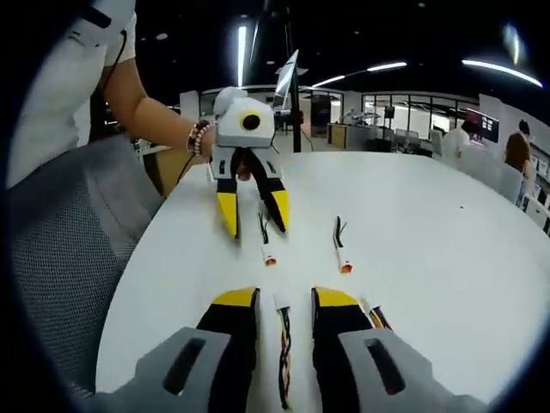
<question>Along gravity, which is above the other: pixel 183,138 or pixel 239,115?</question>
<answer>The one that's higher is pixel 239,115.</answer>
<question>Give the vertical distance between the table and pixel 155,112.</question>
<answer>Pixel 155,112 is 6.9 inches above the table.</answer>
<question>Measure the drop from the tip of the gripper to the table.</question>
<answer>The tool tip's height over the table is 0.6 inches.</answer>
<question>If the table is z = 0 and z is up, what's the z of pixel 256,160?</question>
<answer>Pixel 256,160 is 2.9 inches above the table.</answer>
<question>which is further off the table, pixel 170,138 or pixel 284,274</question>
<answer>Of pixel 170,138 and pixel 284,274, pixel 170,138 is higher.</answer>
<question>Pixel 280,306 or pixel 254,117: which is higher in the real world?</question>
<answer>The one that's higher is pixel 254,117.</answer>
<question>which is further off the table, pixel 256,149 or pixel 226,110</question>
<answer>Of pixel 256,149 and pixel 226,110, pixel 226,110 is higher.</answer>
